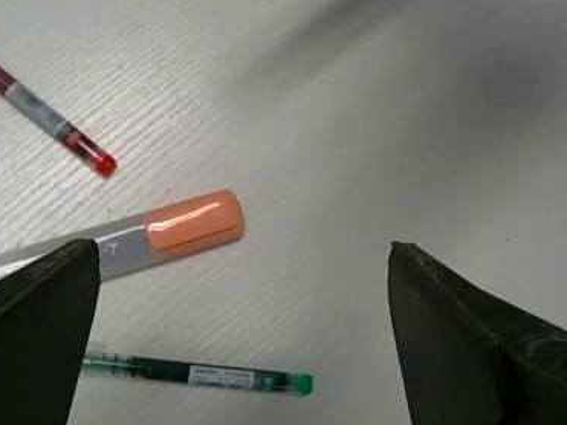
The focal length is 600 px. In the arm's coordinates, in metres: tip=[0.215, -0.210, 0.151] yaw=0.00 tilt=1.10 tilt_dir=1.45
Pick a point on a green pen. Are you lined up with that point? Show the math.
Green pen: at (199, 376)
Going straight down, the gripper lands at: (183, 282)
Error right in the image ~ 0.008 m
Error up in the image ~ -0.043 m
Image right, in the arm's axes = (cos(yaw), sin(yaw)) = (cos(0.00), sin(0.00)) = (1.000, 0.000)
Image up, in the arm's axes = (-sin(yaw), cos(yaw)) = (0.000, 1.000)
Move = error right * image right + error up * image up = 0.008 * (1.000, 0.000) + (-0.043) * (0.000, 1.000) = (0.008, -0.043) m
Goal = tip + move = (0.215, -0.210) + (0.008, -0.043) = (0.223, -0.253) m
Distance to move = sqrt(0.008**2 + (-0.043)**2) = 0.044 m
Lined up (within 0.02 m)? 0.044 >= 0.02, so no
